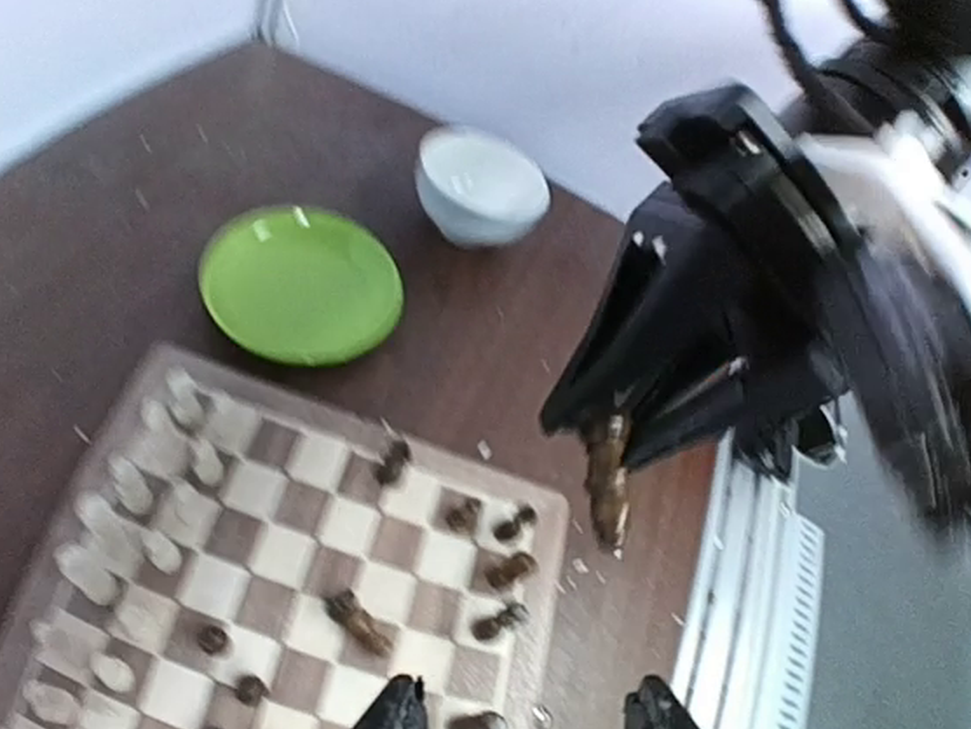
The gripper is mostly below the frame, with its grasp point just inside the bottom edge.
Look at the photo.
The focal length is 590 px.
Tell me the gap between the fingertips and the round green plate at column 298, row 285.
Options: 77.4 centimeters | 55.1 centimeters | 27.8 centimeters | 39.2 centimeters
=> 39.2 centimeters
Determine whether the board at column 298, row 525 is within 19 centimeters of the end-effector fingertips.
Options: No | Yes
=> No
how much further forward from the jaw tips to the small dark brown pawn at column 518, row 565
Options: 4.2 centimeters | 37.2 centimeters | 18.0 centimeters | 8.7 centimeters
=> 18.0 centimeters
Give the lateral move that would center the gripper on the small dark brown pawn at column 518, row 565.
=> Left 0.5 centimeters.
